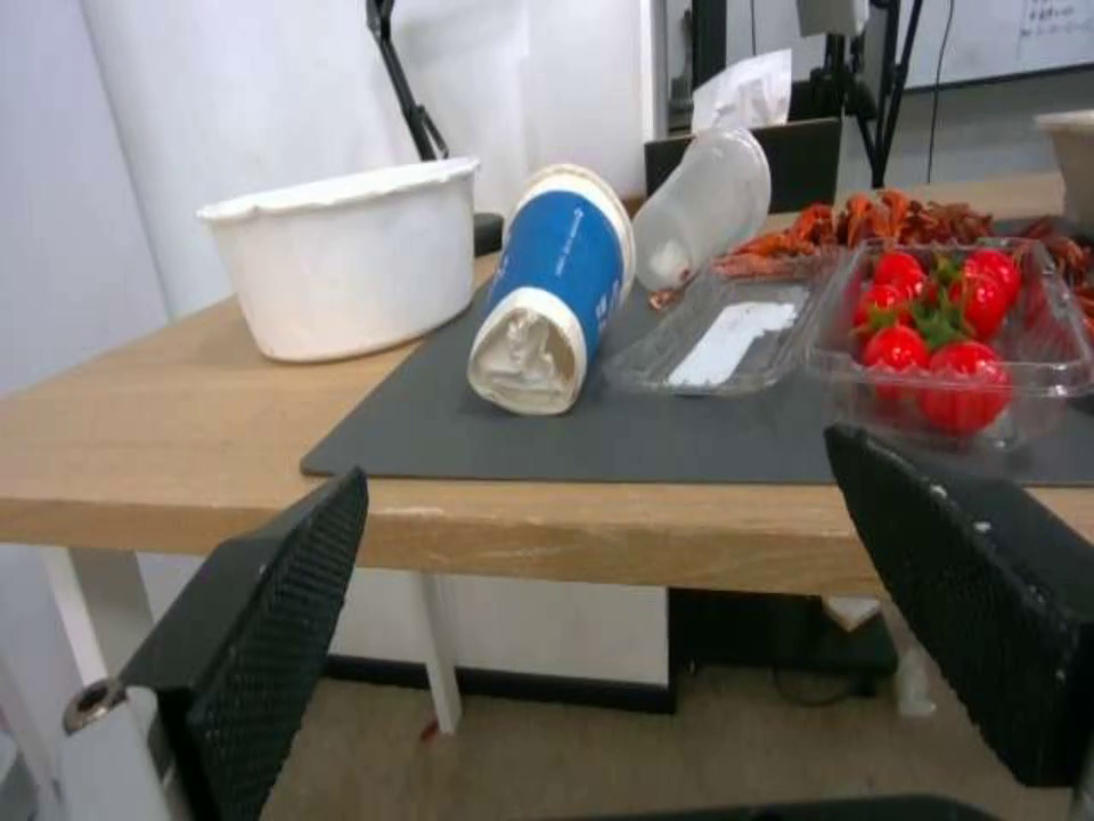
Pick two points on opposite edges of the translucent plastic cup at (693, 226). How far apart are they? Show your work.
Real size ≈ 15.7 cm
Endpoints: (646, 289), (758, 142)
Size in the image = √((758 - 646)² + (289 - 142)²) = 185 px
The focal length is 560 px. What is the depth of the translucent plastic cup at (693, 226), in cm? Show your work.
Distance = focal length · real size / size in the image = 560 · 15.7 / 185 = 47.5 cm
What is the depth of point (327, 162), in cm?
92.0
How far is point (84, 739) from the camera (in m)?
0.061
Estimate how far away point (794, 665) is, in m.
1.100
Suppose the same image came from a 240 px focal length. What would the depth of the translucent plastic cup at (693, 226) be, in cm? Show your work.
Distance = focal length · real size / size in the image = 240 · 15.7 / 185 = 20.4 cm
